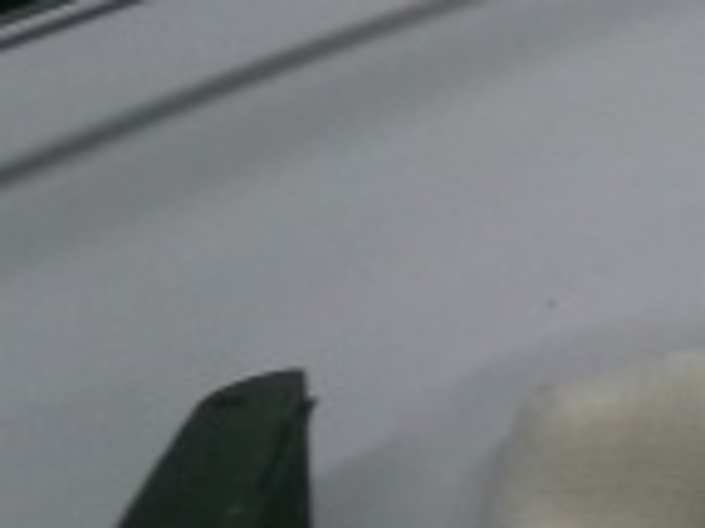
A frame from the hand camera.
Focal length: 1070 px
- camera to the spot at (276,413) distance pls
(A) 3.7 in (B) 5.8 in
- A
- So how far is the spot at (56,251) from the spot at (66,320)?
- 0.4 in
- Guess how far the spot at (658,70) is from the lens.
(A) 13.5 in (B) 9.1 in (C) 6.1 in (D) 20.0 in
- C
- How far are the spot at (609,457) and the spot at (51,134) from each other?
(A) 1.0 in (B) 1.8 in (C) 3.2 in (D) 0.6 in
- C
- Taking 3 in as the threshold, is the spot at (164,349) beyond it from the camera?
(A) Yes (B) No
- A
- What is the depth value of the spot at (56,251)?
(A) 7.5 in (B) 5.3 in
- B
